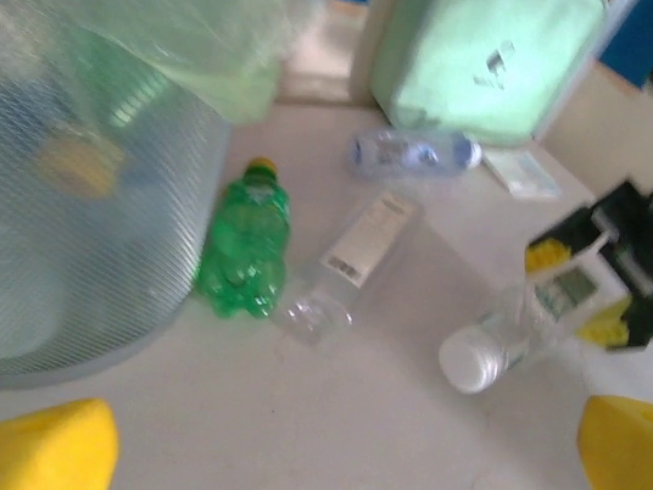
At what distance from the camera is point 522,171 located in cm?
66.5

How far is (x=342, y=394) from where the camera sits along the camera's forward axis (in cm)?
33.9

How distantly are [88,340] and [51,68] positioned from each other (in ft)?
0.57

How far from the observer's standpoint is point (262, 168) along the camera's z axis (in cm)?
42.5

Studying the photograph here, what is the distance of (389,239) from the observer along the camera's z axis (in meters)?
0.39

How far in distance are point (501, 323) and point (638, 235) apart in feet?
0.35

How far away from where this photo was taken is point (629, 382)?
1.409ft

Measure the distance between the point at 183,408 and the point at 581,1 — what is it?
0.62 meters

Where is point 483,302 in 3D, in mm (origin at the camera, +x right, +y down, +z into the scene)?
(148, 55, 450)

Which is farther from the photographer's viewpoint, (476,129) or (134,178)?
(476,129)

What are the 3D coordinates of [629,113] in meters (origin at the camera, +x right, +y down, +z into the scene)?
(0.464, -0.201, 0.716)

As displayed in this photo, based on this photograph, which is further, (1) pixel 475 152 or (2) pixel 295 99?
(2) pixel 295 99

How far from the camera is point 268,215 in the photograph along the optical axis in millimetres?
365

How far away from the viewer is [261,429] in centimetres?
30.4

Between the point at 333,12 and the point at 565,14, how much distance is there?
0.937 feet

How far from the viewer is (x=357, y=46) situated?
0.63 m

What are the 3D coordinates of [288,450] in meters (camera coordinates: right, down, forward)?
(-0.024, 0.128, 0.299)

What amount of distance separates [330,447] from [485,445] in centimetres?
11.7

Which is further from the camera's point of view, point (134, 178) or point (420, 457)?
point (420, 457)

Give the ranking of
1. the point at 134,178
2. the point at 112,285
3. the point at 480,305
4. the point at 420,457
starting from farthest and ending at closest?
1. the point at 480,305
2. the point at 420,457
3. the point at 112,285
4. the point at 134,178

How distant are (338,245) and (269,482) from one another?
166 millimetres

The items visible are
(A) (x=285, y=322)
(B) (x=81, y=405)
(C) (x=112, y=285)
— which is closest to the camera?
(B) (x=81, y=405)

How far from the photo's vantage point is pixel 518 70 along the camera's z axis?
24.37 inches
